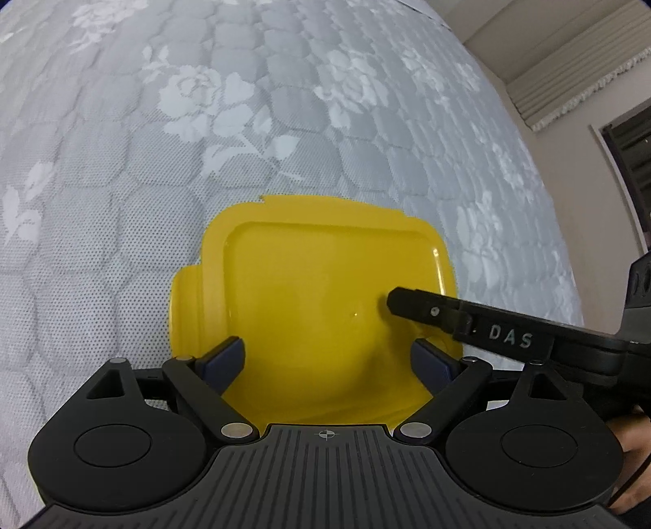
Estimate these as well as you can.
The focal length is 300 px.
| the glossy yellow plastic box lid near 317,293 distance from viewpoint | 18 cm. |
| nearest pick (the grey quilted rose-patterned mattress near 244,122, the surface at 329,315) | The surface at 329,315. |
| relative depth the surface at 394,124 wrt the surface at 444,398 | 32 cm. |
| farther one between the surface at 502,228 and the surface at 407,52 | The surface at 407,52. |
| the surface at 232,148 depth (from camera) | 26 cm. |
